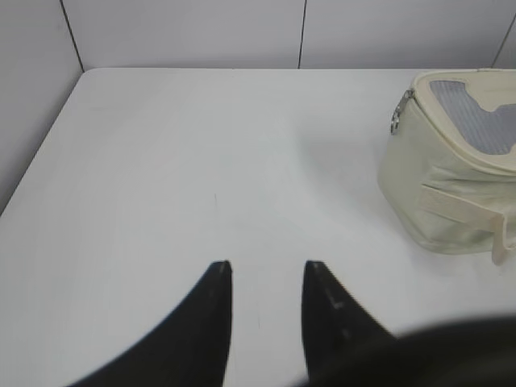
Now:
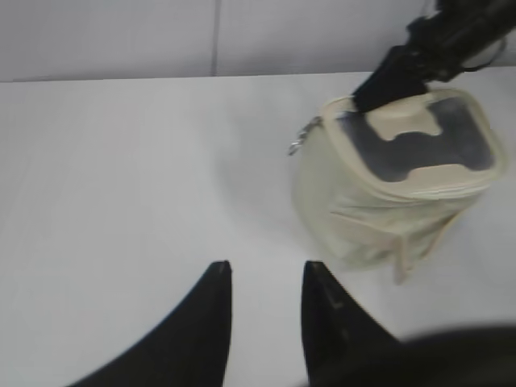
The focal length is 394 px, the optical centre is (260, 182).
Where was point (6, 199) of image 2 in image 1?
[137, 162]
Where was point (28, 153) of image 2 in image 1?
[158, 129]
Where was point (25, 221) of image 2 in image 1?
[151, 181]
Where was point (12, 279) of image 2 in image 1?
[137, 225]
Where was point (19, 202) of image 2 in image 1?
[148, 166]
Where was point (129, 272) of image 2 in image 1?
[234, 234]
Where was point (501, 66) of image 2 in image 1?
out of view
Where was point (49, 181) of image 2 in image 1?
[173, 152]
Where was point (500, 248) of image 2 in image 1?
out of view
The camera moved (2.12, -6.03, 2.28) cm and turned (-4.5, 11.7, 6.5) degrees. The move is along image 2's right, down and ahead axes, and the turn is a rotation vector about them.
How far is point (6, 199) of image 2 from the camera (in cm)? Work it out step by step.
In image 1: (137, 162)
Lens distortion: small
Corrected for the turn = (137, 162) rotated by (4.5, -11.7, -6.5) degrees = (37, 148)
Parallax in y = 148 − 199 = -51 px
Pixels from centre = 148 − 182 = -34 px
Depth = (focal length × move down − pixels from centre × move ahead) ÷ parallax = (394 × (-6.03) − (-34) × 2.28) ÷ (-51) = (-2375.82 − (-77.52)) ÷ (-51) = -2298.3 ÷ (-51) = 45.1 cm
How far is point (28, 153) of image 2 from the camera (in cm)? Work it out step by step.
In image 1: (158, 129)
Lens distortion: small
Corrected for the turn = (158, 129) rotated by (4.5, -11.7, -6.5) degrees = (56, 109)
Parallax in y = 109 − 153 = -44 px
Pixels from centre = 109 − 182 = -73 px
Depth = (focal length × move down − pixels from centre × move ahead) ÷ parallax = (394 × (-6.03) − (-73) × 2.28) ÷ (-44) = (-2375.82 − (-166.44)) ÷ (-44) = -2209.38 ÷ (-44) = 50.2 cm
